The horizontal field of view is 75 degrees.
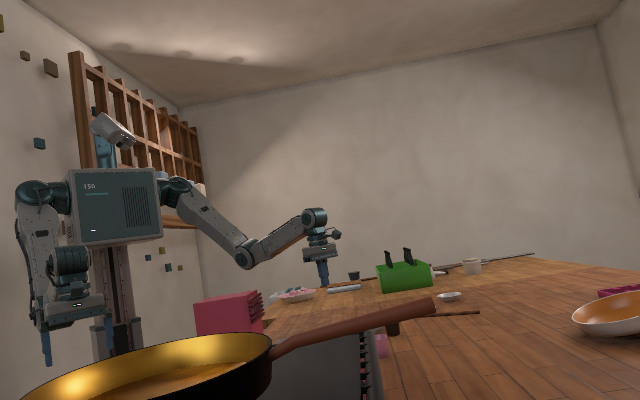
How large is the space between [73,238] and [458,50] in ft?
11.242

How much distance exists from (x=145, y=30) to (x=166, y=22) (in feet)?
0.514

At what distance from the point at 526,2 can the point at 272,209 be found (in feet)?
8.466

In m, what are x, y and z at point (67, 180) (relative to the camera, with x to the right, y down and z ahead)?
(-0.861, -0.066, 1.413)

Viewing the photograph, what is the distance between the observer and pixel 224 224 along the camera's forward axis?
160.7 cm

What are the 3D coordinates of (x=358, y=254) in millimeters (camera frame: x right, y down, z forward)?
(340, 481, 3660)

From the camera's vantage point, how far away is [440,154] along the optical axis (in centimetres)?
366.6

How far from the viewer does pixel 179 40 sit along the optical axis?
2.742 metres

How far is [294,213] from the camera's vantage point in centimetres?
374.0

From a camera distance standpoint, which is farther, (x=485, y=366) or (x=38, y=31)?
(x=38, y=31)

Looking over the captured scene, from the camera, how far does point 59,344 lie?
194.7 cm

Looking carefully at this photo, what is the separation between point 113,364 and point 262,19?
8.062ft

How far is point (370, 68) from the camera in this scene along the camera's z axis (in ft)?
12.359

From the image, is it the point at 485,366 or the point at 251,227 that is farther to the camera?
the point at 251,227

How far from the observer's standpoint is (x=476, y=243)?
357.7 centimetres

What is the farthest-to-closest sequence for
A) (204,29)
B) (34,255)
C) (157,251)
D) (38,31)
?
1. (157,251)
2. (204,29)
3. (38,31)
4. (34,255)

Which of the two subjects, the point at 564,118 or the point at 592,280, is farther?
the point at 564,118

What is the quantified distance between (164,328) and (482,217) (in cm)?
270.5

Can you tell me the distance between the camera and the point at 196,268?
12.145 feet

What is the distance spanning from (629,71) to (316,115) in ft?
8.470

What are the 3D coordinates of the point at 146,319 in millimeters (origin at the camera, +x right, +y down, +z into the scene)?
(-1145, 789, 2734)

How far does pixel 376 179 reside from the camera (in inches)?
145.61

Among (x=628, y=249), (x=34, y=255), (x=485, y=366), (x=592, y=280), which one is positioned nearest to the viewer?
(x=485, y=366)
